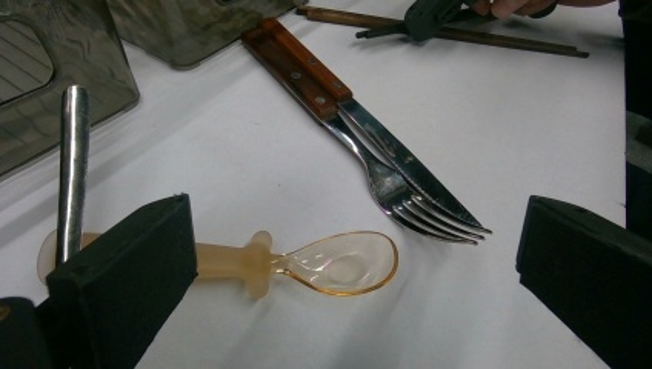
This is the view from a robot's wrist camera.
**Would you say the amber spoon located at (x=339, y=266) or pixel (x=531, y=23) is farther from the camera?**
pixel (x=531, y=23)

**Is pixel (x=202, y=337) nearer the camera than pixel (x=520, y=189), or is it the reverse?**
pixel (x=202, y=337)

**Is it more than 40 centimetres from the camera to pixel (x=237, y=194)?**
No.

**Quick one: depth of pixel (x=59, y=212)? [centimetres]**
12.1

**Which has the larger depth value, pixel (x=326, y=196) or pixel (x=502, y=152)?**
pixel (x=502, y=152)

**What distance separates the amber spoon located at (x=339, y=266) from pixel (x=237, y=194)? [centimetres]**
6.0

